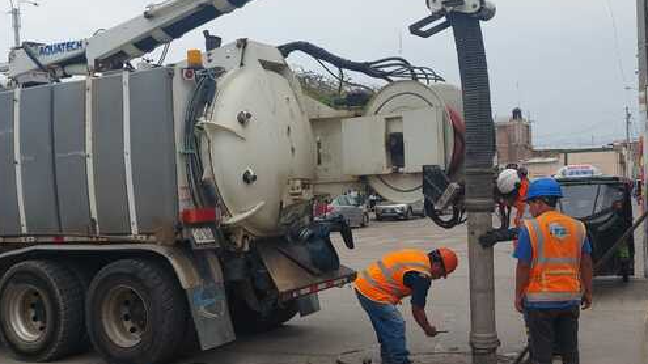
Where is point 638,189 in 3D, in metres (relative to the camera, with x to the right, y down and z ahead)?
(11.56, 0.26, 28.97)

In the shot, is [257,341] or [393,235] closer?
[257,341]

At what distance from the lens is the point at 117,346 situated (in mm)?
7857

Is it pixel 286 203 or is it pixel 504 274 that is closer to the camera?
pixel 286 203

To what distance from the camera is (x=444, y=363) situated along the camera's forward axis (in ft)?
24.6

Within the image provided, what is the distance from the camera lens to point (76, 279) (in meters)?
8.37

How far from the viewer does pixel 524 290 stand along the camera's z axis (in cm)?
599

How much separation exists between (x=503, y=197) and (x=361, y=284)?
70.5 inches

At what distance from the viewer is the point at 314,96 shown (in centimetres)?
981

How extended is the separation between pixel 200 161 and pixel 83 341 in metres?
2.50

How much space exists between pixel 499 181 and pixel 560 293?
2065mm

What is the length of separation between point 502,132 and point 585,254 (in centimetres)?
6908

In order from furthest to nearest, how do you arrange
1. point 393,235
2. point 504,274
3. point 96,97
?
point 393,235, point 504,274, point 96,97

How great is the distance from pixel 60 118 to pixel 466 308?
5.87 meters

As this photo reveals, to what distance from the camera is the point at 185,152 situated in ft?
25.1

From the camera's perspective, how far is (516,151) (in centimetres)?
7334

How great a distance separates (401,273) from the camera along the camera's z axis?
689 cm

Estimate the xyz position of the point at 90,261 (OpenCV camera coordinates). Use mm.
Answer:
(-2530, 860, 8543)

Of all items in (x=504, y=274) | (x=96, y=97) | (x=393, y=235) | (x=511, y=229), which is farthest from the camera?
(x=393, y=235)

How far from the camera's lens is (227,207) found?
7.72 metres

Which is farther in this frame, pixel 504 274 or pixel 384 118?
pixel 504 274

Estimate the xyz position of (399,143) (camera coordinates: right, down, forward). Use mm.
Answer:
(763, -388, 7915)

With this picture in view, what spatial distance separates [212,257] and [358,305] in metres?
3.98
